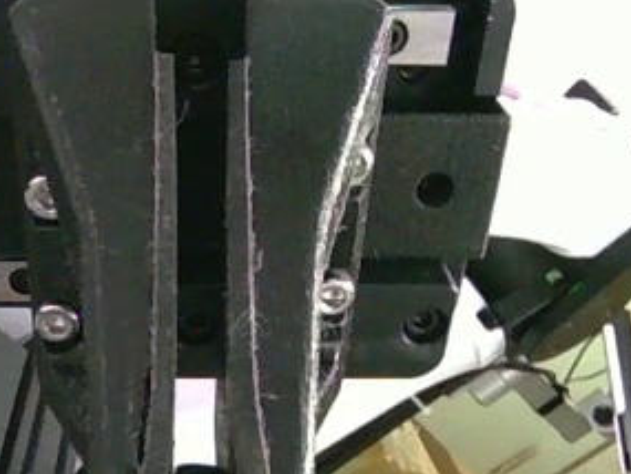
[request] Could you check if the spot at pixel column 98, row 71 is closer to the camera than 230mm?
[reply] Yes
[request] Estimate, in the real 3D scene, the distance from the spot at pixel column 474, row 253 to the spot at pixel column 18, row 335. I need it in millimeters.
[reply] 664mm
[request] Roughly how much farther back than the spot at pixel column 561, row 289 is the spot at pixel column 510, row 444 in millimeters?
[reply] 2799mm
